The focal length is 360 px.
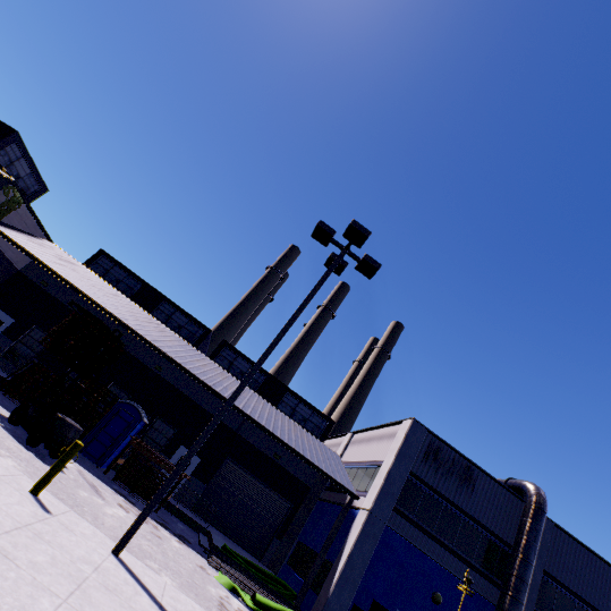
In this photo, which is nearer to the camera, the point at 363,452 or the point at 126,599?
the point at 126,599

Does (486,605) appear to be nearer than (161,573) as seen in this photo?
No

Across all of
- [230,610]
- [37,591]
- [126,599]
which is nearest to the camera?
[37,591]

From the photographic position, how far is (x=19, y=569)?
173 inches

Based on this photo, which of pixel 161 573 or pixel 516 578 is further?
pixel 516 578

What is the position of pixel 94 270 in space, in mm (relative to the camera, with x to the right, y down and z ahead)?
(-16261, -2601, 27832)

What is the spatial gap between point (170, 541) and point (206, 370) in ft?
31.5

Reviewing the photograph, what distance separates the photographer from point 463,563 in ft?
53.8

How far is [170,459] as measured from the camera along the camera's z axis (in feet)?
69.8

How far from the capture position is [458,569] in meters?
16.2

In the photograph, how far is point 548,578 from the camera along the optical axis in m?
17.2

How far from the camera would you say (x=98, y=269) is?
1100 inches

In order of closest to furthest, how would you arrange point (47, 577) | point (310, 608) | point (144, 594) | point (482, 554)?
point (47, 577)
point (144, 594)
point (310, 608)
point (482, 554)

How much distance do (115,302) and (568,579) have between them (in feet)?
91.0

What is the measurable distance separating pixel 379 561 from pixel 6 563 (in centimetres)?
1545

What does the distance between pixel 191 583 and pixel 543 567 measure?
57.0 ft

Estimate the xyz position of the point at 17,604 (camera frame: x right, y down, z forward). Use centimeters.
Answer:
(-315, 329, 376)

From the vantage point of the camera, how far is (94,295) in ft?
62.0

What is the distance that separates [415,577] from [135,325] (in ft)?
58.7

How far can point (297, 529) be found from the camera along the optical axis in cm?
2136

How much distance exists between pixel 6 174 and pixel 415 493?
87.9 ft

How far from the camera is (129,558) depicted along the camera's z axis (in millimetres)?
7404

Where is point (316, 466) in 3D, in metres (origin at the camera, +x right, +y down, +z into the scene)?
(0.55, 7.99, 17.50)
